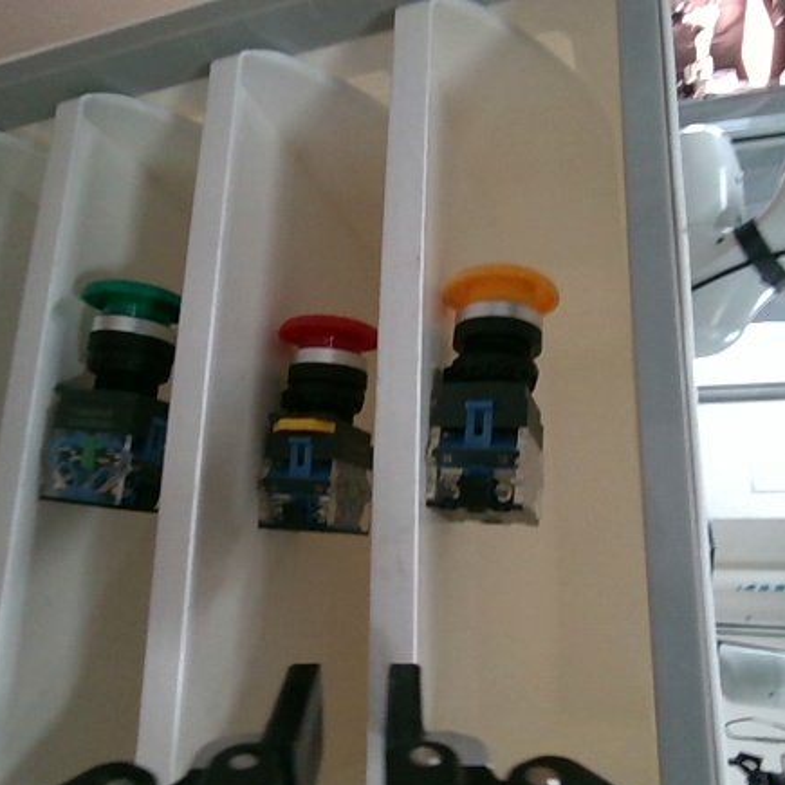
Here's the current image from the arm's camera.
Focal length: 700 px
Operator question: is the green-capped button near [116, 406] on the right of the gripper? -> No
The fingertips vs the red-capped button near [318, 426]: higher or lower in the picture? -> Lower
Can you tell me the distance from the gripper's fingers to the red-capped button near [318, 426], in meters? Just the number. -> 0.101
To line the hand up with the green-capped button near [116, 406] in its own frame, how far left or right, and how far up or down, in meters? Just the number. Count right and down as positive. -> (-0.085, -0.067)
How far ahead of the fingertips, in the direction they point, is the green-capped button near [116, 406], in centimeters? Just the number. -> 7.6
